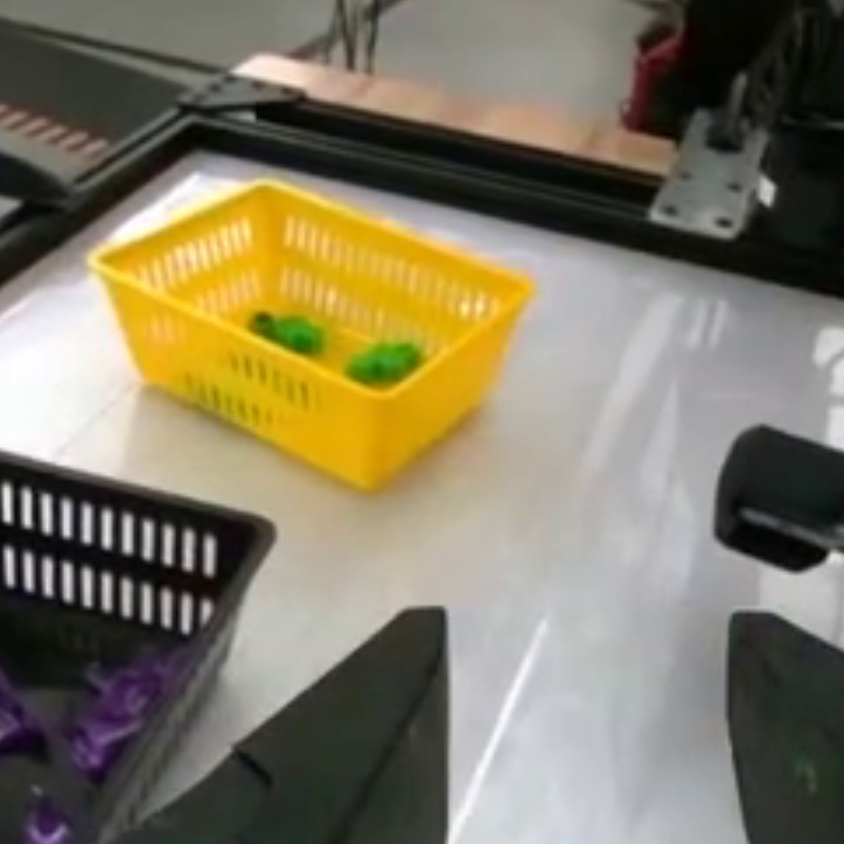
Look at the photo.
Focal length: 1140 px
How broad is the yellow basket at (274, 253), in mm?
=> 164 mm
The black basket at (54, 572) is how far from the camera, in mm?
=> 365 mm
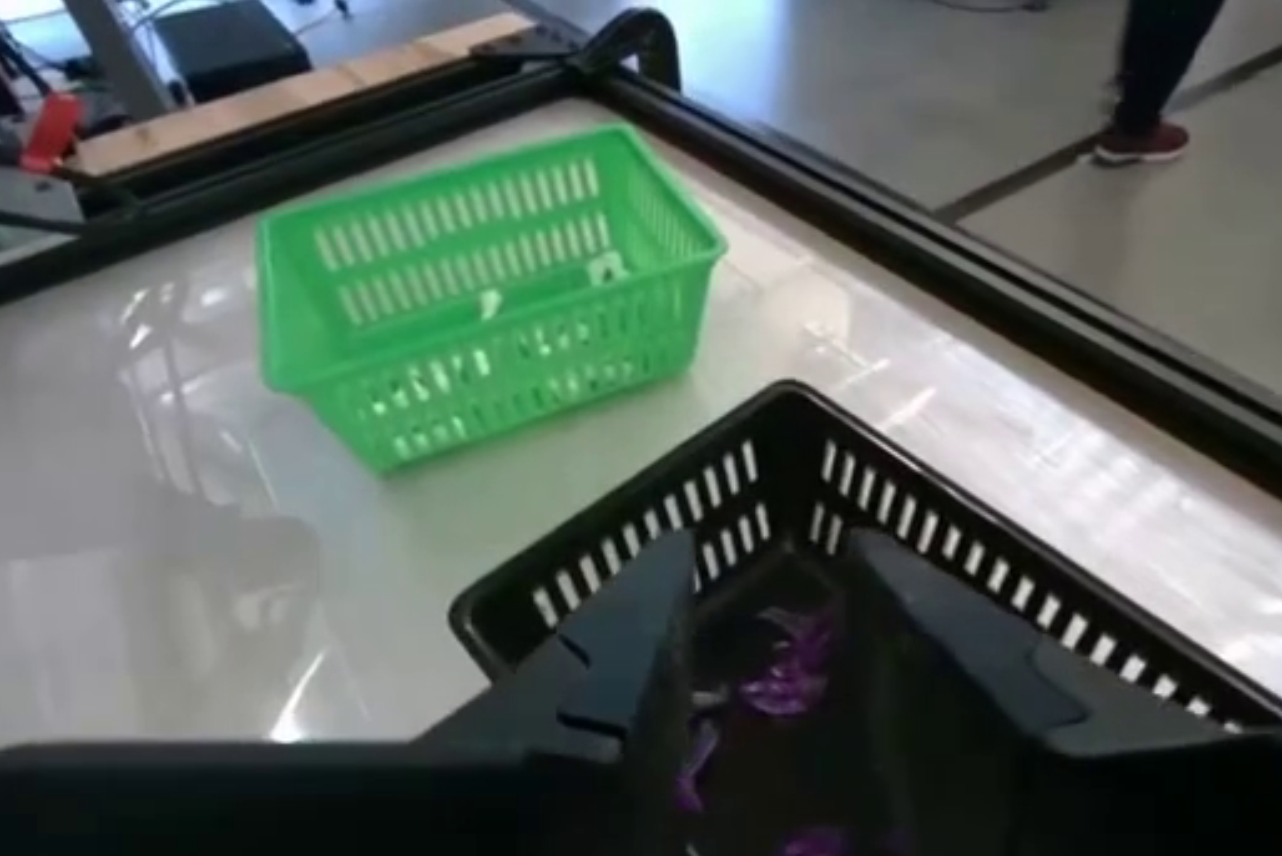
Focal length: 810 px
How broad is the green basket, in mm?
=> 151 mm
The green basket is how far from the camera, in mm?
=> 353 mm
